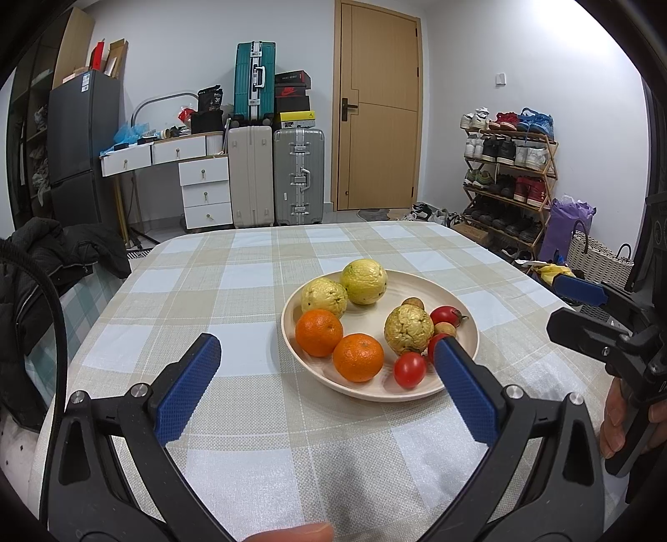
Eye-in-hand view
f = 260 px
pixel (363,461) depth from viewpoint:
16 cm
pixel (159,157) depth from viewpoint:
179 cm
more distant: pixel (317,454) or pixel (491,88):
pixel (491,88)
pixel (117,206) camera range:
210 cm
depth of pixel (494,142):
157 cm
lens-to-pixel (292,303) distance:
33 cm
